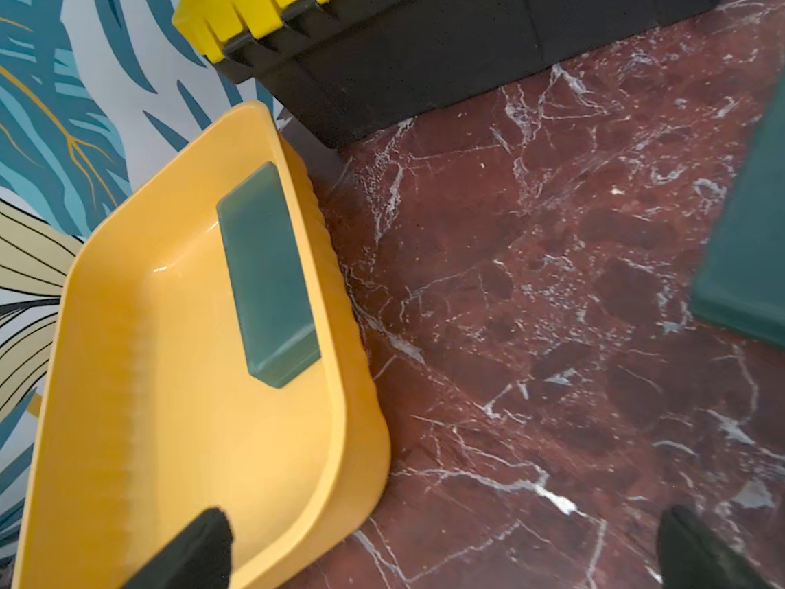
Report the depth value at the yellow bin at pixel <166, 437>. Roughly 37.1 centimeters.
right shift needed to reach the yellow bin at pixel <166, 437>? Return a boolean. false
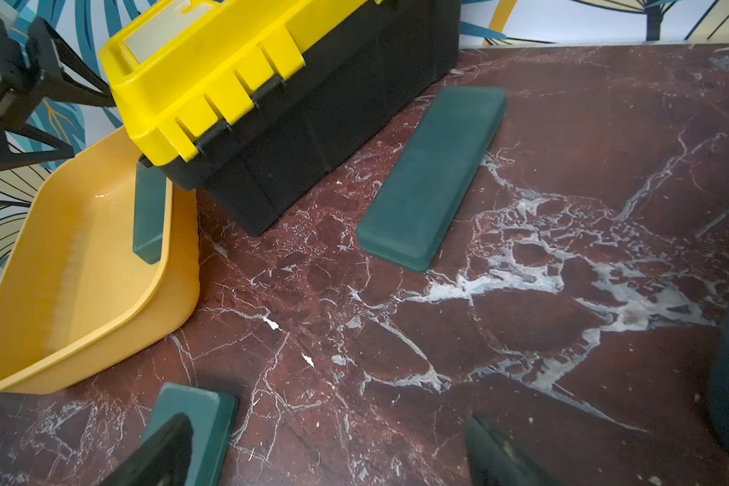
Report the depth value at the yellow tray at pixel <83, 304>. Roughly 39.5 centimeters.
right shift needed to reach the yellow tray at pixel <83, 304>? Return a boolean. false
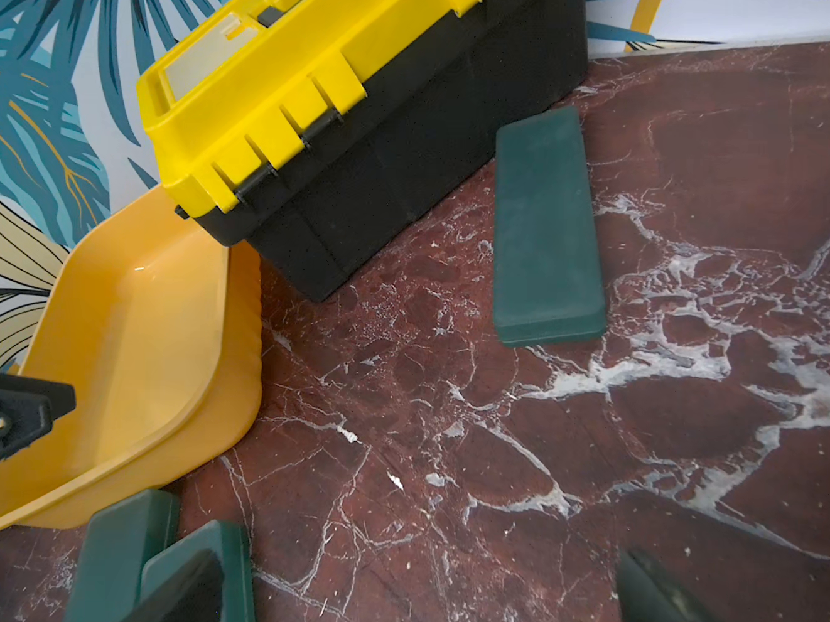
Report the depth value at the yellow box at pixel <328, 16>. Roughly 26.5 centimeters.
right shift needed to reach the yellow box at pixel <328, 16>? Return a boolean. false
